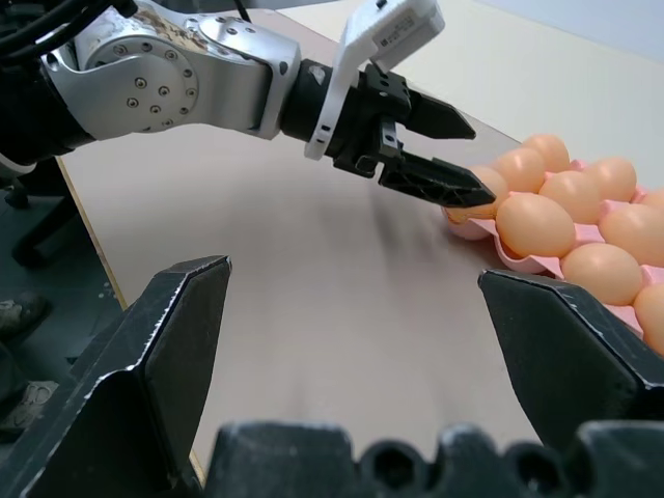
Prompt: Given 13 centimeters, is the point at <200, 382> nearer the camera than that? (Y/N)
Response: Y

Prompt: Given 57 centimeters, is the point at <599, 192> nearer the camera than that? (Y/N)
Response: Y

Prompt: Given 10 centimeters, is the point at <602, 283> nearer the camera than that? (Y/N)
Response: N

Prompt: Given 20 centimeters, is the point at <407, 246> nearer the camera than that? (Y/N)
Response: N

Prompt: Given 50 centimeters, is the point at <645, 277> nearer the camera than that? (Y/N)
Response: Y

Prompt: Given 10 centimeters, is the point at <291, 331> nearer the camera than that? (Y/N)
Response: N

